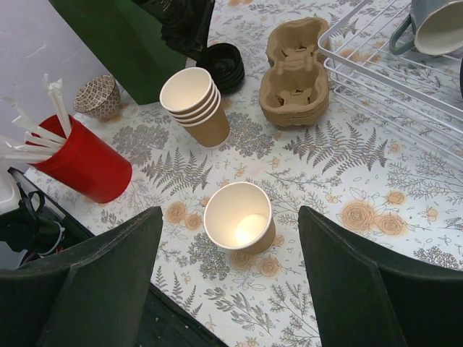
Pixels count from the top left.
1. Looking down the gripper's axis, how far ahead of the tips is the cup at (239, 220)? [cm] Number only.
14.9
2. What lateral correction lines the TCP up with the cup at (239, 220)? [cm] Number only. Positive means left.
-1.2
